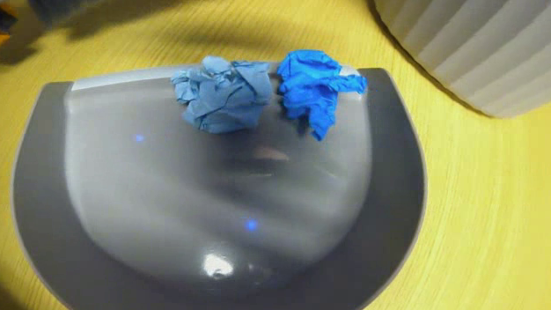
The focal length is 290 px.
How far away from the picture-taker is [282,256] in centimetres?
13.9

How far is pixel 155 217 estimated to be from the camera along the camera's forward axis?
0.135 meters

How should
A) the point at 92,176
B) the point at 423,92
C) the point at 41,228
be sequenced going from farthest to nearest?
1. the point at 423,92
2. the point at 92,176
3. the point at 41,228

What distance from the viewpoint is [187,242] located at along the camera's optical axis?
0.133 meters

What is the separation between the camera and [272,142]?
15.7 cm

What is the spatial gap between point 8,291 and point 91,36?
245mm

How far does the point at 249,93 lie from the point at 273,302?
0.408 ft

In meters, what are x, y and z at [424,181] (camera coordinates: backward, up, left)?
(-0.128, -0.012, -0.076)

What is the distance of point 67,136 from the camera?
13.9 cm

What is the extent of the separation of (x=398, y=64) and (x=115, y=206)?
23.2 centimetres

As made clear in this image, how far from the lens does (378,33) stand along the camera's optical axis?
216 mm

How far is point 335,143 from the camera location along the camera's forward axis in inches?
6.44

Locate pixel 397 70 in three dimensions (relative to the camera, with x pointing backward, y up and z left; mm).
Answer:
(-201, 78, -100)

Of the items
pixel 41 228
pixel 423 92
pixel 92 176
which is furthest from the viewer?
pixel 423 92

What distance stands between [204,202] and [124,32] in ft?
0.573

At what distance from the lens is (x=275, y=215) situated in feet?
0.478

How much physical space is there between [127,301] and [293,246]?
0.295ft

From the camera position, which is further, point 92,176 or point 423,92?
point 423,92

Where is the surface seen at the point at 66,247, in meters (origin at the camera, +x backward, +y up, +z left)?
(-0.103, -0.050, 0.101)

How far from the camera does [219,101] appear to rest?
0.150 metres

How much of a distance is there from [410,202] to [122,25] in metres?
0.252
